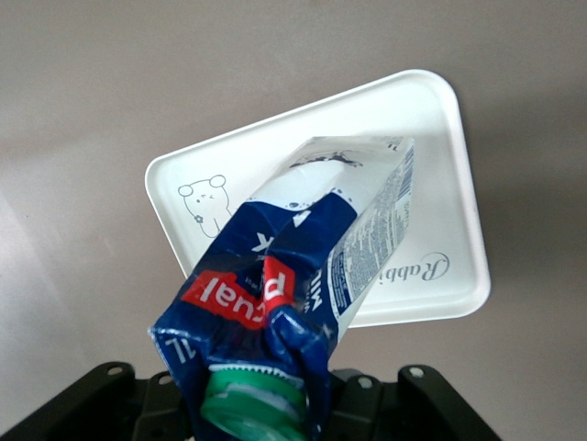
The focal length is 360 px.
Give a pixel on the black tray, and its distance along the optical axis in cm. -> I can't find the black tray in this picture.
Point to the milk, then give the depth in cm. -> (303,276), 12 centimeters
Where in the image do you see the tray, and how far from the camera (in cm)? -> (431,175), 29 centimeters
Say the depth of pixel (397,93). (in cm) Round it. -> The depth is 28 centimeters.
